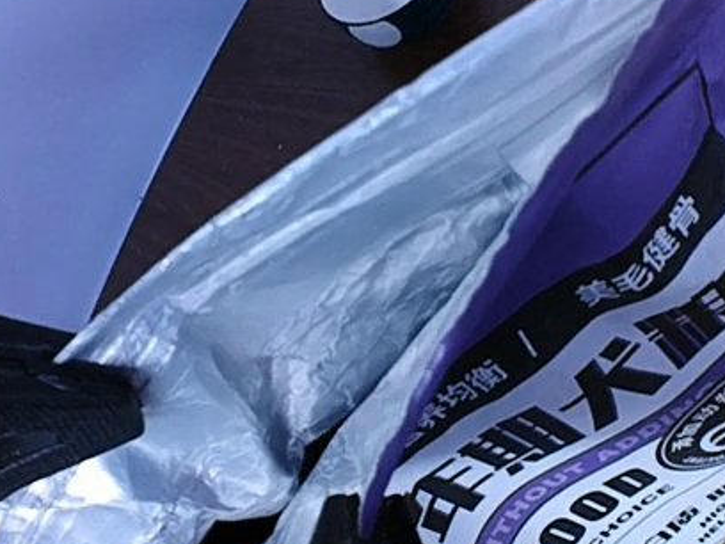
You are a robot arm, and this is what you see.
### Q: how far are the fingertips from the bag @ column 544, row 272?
5.7 centimetres

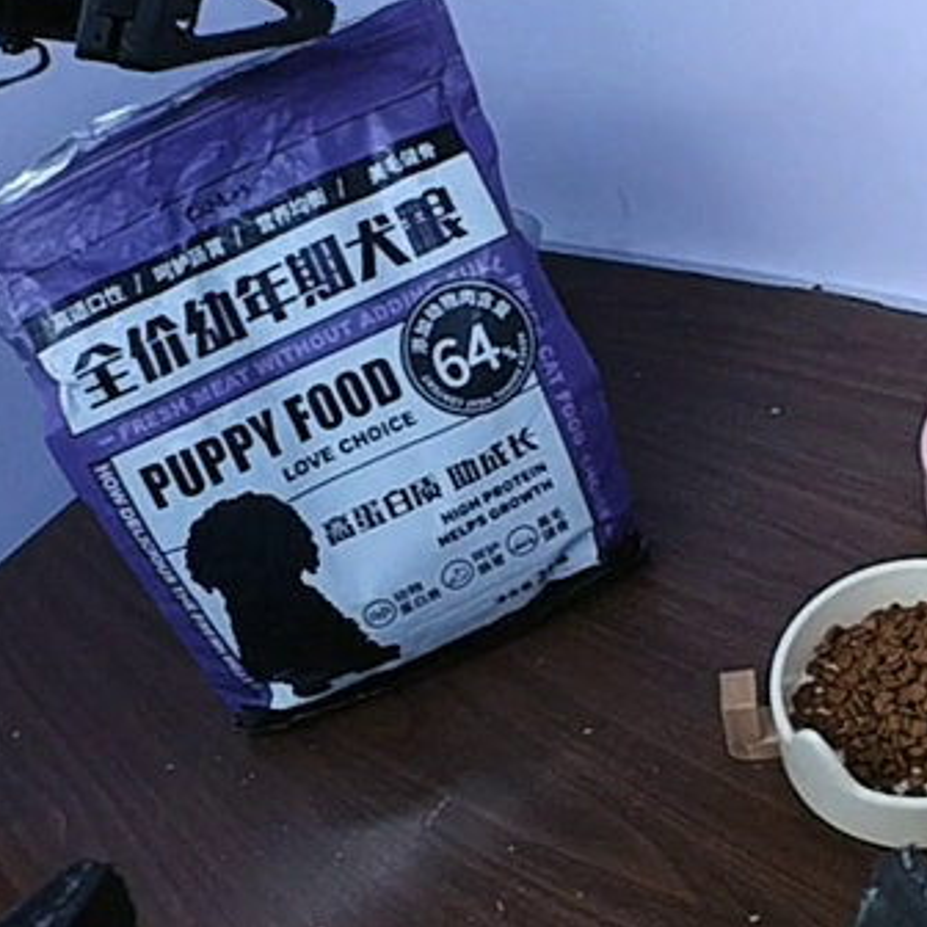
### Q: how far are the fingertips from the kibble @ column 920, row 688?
31.2 centimetres

